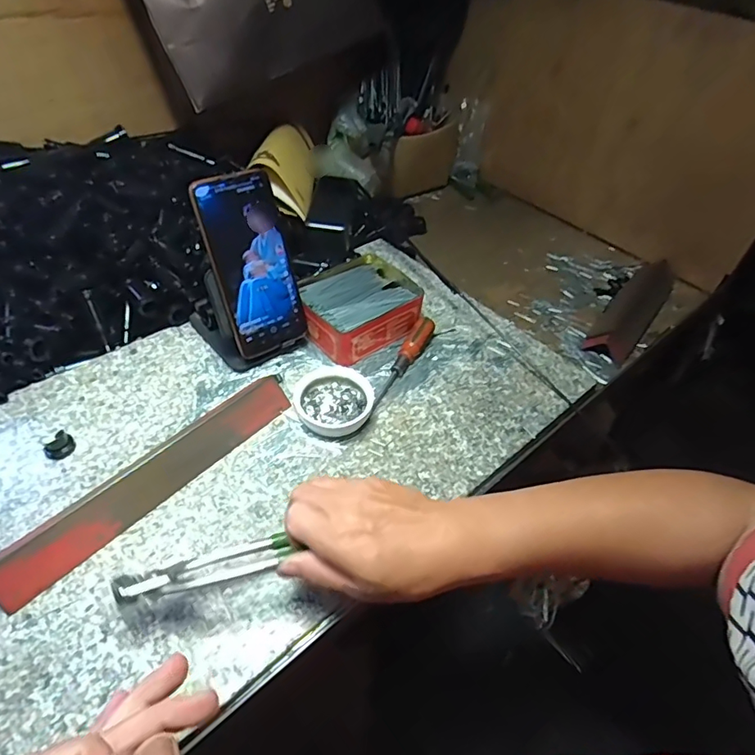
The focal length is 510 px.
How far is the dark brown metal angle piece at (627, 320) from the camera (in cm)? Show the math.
Opposite edges: (665, 260), (602, 353)
Real span parallel to the image plane ≈ 14.6 cm
Apparent span = √((665 − 602)² + (353 − 260)²) = 112 px
Depth = focal length × real span ÷ apparent span = 510 × 14.6 ÷ 112 = 66.5 cm
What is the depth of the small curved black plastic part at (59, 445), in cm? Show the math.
Opposite edges: (47, 458), (71, 436)
Real span parallel to the image plane ≈ 2.8 cm
Apparent span = √((71 − 47)² + (458 − 436)²) = 33 px
Depth = focal length × real span ÷ apparent span = 510 × 2.8 ÷ 33 = 43.3 cm
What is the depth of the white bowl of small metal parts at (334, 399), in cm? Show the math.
Opposite edges: (291, 401), (374, 401)
Real span parallel to the image plane ≈ 7.9 cm
Apparent span = 374 − 291 = 83 px
Depth = focal length × real span ÷ apparent span = 510 × 7.9 ÷ 83 = 48.5 cm
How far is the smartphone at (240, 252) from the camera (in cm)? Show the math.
Opposite edges: (225, 175), (274, 353)
Real span parallel to the image plane ≈ 17.7 cm
Apparent span = √((274 − 225)² + (353 − 175)²) = 185 px
Depth = focal length × real span ÷ apparent span = 510 × 17.7 ÷ 185 = 48.8 cm
